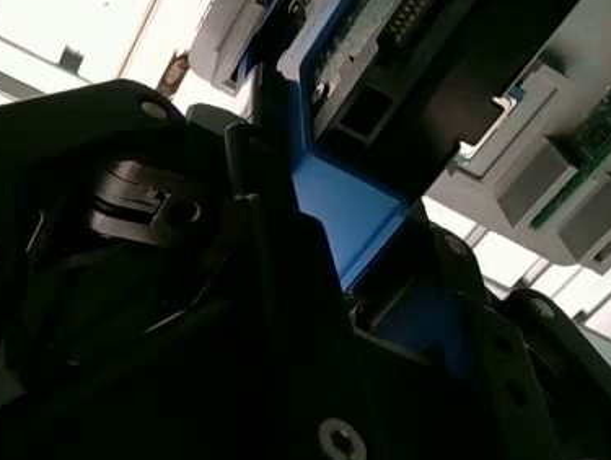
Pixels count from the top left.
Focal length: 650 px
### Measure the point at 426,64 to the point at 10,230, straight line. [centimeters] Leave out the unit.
7.3

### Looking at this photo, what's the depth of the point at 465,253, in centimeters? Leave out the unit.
12.8

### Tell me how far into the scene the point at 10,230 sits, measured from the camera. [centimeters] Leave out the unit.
7.2

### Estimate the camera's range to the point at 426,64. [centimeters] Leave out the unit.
11.1

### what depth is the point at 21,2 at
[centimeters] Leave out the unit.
24.1

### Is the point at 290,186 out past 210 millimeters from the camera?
no

